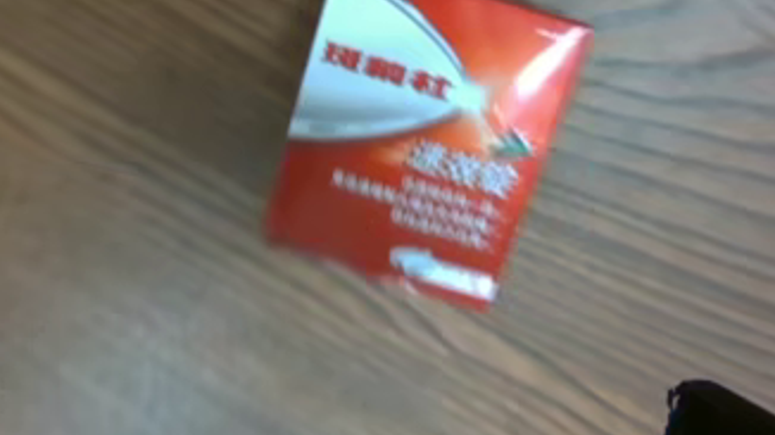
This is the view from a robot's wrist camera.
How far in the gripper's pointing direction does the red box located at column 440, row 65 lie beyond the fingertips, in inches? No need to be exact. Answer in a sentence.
Moving straight along its axis, the tool tip reaches the level of the red box after 5 inches.

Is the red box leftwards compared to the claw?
nope

